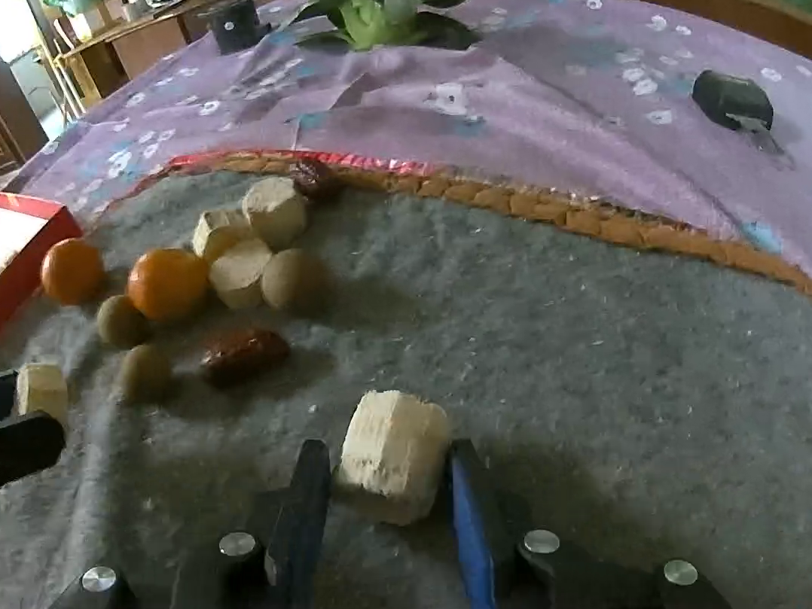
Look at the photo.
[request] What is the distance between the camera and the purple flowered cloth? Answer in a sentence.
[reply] The purple flowered cloth sits 20.2 cm from the camera.
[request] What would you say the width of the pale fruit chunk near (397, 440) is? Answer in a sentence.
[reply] The pale fruit chunk near (397, 440) is roughly 2.5 cm across.
